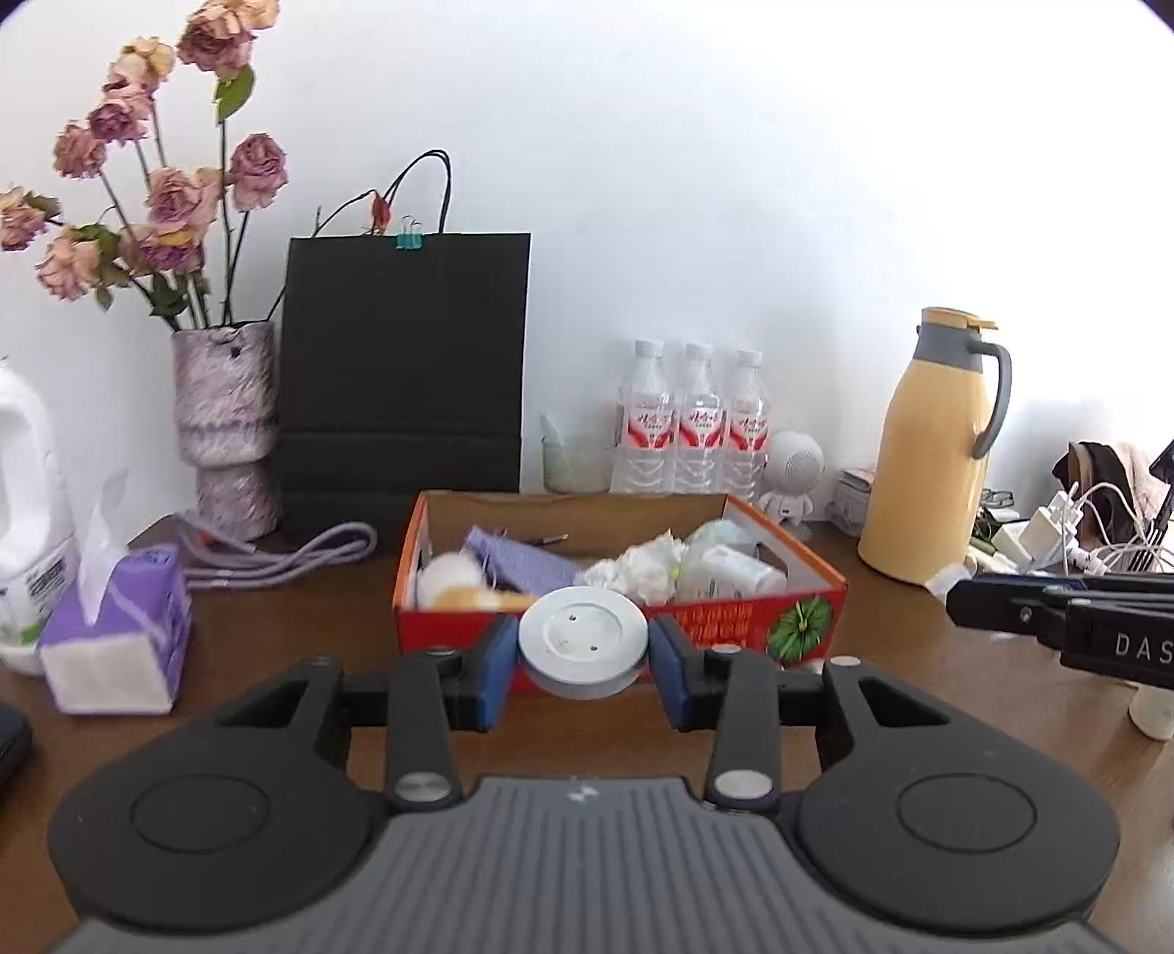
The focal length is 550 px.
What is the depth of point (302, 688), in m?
0.084
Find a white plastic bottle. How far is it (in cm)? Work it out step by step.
Pixel: (646, 419)
Endpoints: (617, 415), (674, 419)
Size in pixels = √((674 - 617)² + (419 - 415)²) = 57 px
Actual size ≈ 6.5 cm
Depth = focal length × actual size / size in pixels = 550 × 6.5 / 57 = 62.7 cm
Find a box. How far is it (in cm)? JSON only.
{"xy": [601, 525], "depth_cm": 56.4}
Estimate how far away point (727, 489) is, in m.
0.651
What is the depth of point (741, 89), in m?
0.546
